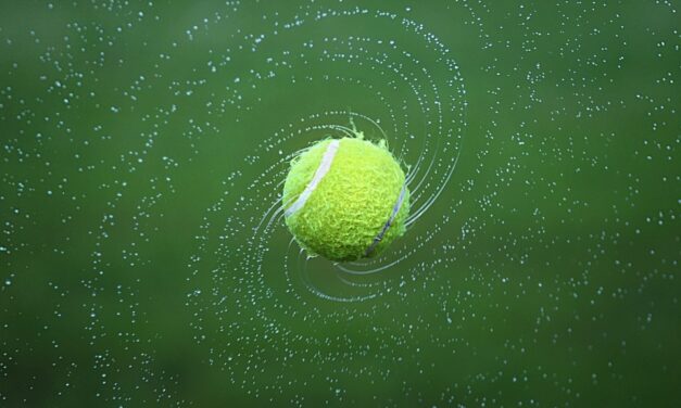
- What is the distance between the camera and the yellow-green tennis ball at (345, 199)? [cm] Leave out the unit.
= 53.5
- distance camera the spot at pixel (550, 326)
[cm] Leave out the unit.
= 68.7
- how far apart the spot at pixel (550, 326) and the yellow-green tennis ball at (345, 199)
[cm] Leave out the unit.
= 22.4
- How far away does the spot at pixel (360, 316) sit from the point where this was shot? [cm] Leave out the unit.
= 65.5
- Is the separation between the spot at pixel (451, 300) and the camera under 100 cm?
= Yes
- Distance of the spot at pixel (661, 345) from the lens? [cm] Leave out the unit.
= 70.5
